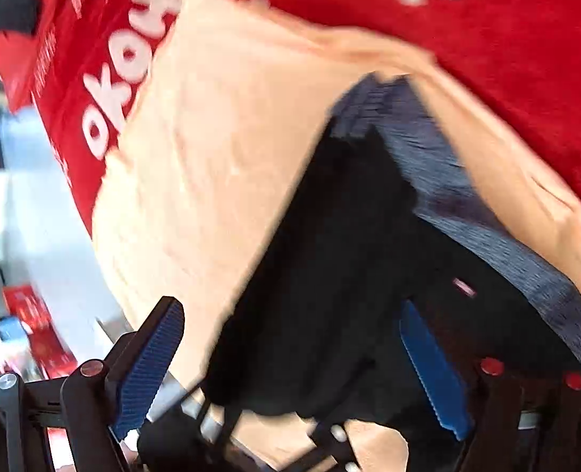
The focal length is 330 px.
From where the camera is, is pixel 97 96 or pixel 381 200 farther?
pixel 97 96

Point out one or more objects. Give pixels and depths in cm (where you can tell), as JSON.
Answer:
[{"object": "peach towel", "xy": [219, 144], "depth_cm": 31.2}, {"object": "pants", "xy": [342, 251]}]

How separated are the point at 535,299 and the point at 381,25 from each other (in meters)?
0.241

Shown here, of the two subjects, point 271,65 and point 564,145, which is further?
point 271,65

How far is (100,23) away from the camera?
16.68 inches

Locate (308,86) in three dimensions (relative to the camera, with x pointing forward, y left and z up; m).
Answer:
(0.264, -0.016, 0.130)

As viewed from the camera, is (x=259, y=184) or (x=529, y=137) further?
(x=259, y=184)

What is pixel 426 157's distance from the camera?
0.206 metres

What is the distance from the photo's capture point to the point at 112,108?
1.313ft

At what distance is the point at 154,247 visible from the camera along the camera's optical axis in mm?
370

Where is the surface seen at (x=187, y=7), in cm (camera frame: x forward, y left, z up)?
(32.1, 13.0, 28.2)

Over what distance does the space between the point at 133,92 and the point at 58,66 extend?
0.385 metres

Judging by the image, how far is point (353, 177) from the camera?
0.710ft

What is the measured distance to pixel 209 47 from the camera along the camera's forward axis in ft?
1.015

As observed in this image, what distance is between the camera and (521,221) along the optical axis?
8.07 inches

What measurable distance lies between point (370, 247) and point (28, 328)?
2.628m

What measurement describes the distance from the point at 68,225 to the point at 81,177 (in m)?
1.438

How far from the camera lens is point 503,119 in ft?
0.650
